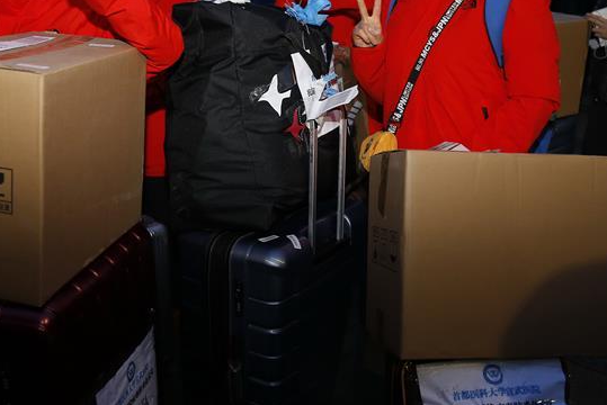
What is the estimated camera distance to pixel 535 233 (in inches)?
72.3

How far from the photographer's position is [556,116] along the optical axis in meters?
3.24

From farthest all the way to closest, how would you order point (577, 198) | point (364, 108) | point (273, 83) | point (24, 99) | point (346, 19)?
point (346, 19) → point (364, 108) → point (273, 83) → point (577, 198) → point (24, 99)

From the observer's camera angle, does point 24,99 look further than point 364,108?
No

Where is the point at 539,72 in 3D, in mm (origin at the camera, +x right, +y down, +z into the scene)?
(713, -395, 2121)

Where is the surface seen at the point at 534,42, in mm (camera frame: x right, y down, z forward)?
(698, -488, 2119)

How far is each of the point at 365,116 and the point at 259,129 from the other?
2.82 ft

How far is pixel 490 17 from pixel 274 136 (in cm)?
76

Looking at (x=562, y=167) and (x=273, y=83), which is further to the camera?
(x=273, y=83)

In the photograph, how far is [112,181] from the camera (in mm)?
1930

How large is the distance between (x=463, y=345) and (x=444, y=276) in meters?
0.21

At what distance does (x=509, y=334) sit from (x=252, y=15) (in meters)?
1.20

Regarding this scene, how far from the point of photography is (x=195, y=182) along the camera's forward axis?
2.25m

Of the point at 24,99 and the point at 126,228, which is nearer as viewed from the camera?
the point at 24,99

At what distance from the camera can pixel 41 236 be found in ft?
5.38

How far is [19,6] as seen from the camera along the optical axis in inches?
87.7

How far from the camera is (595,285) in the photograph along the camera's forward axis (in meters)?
1.90

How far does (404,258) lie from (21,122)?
0.99 m

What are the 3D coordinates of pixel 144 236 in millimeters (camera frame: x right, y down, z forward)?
(-511, 109, 2224)

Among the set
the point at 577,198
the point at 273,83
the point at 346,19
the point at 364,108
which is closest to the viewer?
the point at 577,198

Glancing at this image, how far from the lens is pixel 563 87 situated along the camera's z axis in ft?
11.3

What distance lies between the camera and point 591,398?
3.20 meters

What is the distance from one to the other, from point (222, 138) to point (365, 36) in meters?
0.64
